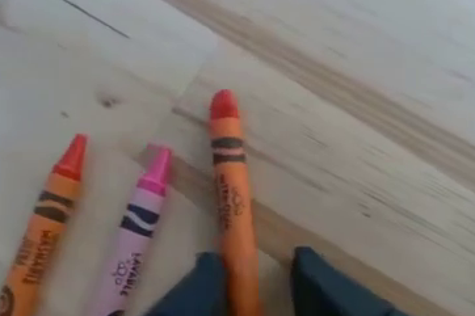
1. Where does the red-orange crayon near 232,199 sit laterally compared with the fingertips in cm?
0.9 centimetres left.
